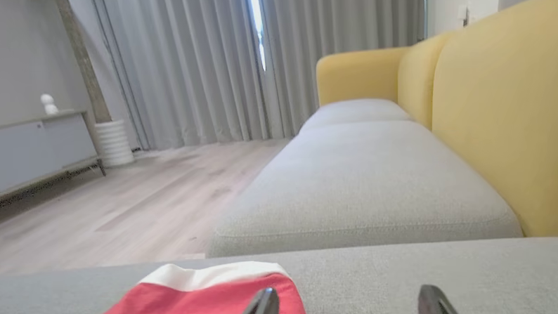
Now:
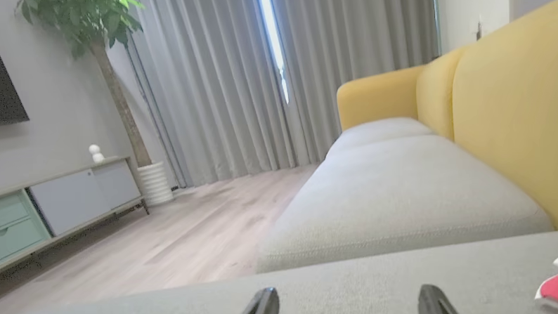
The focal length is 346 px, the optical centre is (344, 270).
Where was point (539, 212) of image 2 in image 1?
[509, 214]
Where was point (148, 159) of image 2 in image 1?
[108, 116]
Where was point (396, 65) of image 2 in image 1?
[379, 44]
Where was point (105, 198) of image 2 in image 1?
[55, 154]
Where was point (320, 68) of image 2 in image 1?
[301, 37]
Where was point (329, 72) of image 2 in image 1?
[311, 43]
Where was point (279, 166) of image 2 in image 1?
[251, 137]
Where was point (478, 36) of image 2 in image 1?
[465, 22]
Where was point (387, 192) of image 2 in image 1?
[357, 178]
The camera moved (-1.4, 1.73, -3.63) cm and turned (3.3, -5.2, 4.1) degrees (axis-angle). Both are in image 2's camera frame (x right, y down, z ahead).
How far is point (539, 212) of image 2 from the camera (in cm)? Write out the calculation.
In image 1: (509, 214)
Lens distortion: small
Corrected for the turn = (509, 214) rotated by (-3.3, 5.2, -4.1) degrees = (544, 219)
Shift in y = 219 - 212 = 7 px, too small to triangulate
Depth ≈ 59.7 cm
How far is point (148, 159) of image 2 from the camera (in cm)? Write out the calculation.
In image 1: (108, 116)
Lens distortion: small
Corrected for the turn = (108, 116) rotated by (-3.3, 5.2, -4.1) degrees = (147, 162)
Shift in y = 162 - 159 = 3 px, too small to triangulate
Depth ≈ 319.9 cm
